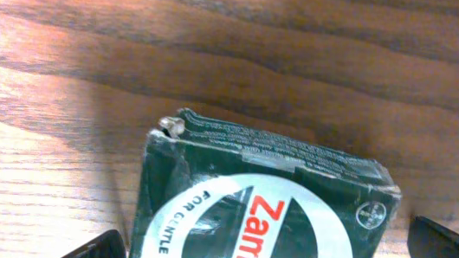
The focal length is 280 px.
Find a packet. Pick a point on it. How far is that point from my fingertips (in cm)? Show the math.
Where the fingertips would meet: at (259, 250), depth ~ 9.5 cm
Packet: at (267, 209), depth ~ 7.1 cm
Ahead = object depth - fingertip depth = 7.1 - 9.5 = -2.4 cm
Right of the fingertips ~ 0.2 cm
Down from the fingertips ~ -1.9 cm
Distance = sqrt(ahead**2 + right**2 + down**2) = sqrt((-2.4)**2 + 0.2**2 + (-1.9)**2) = 3.1 cm
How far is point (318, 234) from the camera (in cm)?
7.4
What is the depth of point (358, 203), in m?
0.072
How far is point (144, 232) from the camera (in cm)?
7.4
